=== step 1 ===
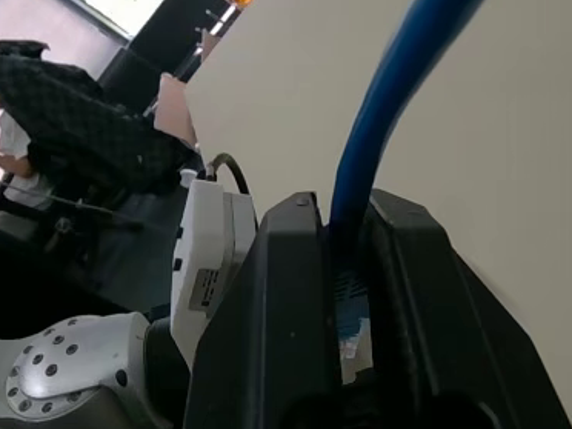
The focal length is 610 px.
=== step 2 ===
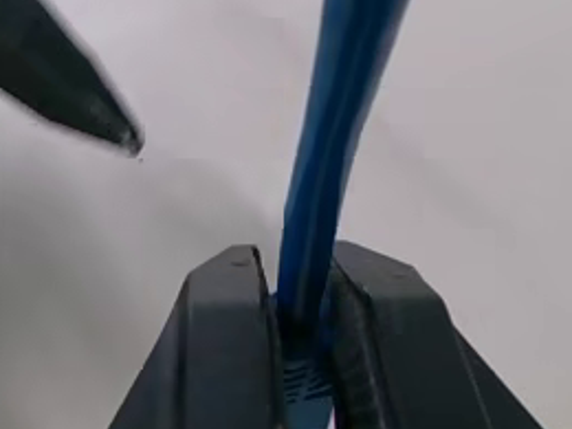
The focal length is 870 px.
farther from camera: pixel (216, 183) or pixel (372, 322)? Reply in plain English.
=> Comparing pixel (216, 183) with pixel (372, 322), the object at greater depth is pixel (216, 183).
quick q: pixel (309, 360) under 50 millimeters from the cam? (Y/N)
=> N.
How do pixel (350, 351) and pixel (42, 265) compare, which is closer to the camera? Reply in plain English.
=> Comparing pixel (350, 351) and pixel (42, 265), the smaller distance from the camera belongs to pixel (350, 351).
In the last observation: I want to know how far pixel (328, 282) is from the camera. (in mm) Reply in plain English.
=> Pixel (328, 282) is at a depth of 85 millimeters.
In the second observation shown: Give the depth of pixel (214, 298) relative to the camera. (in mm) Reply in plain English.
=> Measured from the camera, pixel (214, 298) is 78 millimeters away.
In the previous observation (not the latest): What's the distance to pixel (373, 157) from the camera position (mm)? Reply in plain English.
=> Pixel (373, 157) appears at a camera distance of 77 millimeters.
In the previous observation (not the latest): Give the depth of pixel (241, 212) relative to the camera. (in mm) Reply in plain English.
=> The picture puts pixel (241, 212) at a depth of 246 millimeters.
